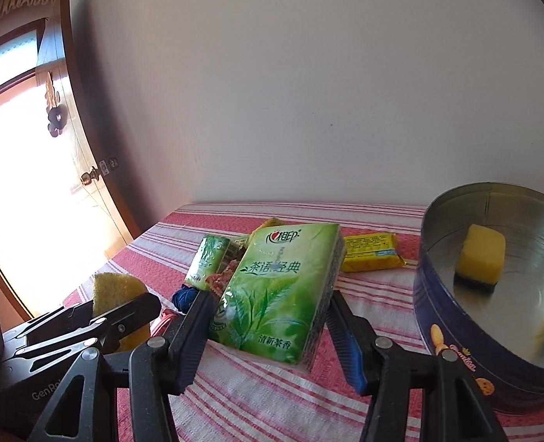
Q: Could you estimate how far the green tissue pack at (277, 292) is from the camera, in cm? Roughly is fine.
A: around 10 centimetres
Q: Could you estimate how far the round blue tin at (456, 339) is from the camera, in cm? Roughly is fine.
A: around 11 centimetres
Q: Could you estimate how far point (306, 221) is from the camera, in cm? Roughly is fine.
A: around 39 centimetres
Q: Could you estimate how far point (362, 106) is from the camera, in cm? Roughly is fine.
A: around 32 centimetres
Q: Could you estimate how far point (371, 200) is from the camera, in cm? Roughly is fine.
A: around 39 centimetres
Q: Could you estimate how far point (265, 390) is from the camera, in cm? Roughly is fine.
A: around 16 centimetres
